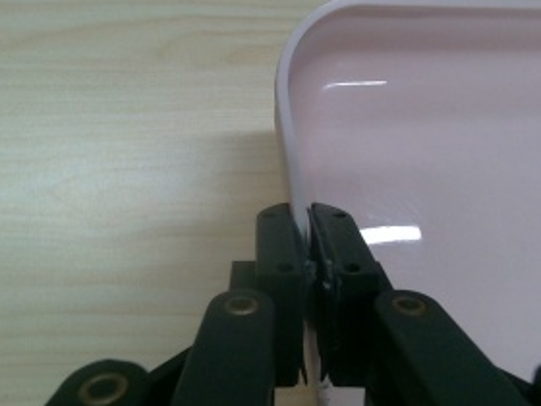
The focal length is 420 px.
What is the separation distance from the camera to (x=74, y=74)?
18.9 centimetres

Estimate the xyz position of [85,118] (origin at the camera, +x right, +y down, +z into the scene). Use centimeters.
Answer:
(-8.4, -3.8, 18.9)

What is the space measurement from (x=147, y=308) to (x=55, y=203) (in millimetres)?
63

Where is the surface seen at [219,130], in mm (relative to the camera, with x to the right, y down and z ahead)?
(-25, -35, 203)

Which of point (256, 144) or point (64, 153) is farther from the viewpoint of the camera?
point (256, 144)

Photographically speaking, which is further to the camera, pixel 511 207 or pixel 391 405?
pixel 511 207

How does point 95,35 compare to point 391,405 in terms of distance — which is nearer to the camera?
point 391,405

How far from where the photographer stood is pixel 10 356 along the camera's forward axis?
17.8 centimetres

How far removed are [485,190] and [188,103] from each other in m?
0.142

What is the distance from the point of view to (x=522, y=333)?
18.6 cm

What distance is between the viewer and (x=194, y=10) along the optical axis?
0.203 meters

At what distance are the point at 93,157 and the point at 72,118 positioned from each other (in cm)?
2.0

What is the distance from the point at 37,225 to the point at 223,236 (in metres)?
0.083

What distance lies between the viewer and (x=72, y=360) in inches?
7.23

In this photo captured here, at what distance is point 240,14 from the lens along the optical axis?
0.208 meters

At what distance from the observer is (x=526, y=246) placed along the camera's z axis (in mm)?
190

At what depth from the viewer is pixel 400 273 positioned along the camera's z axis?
180 millimetres

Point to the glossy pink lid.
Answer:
(478, 126)
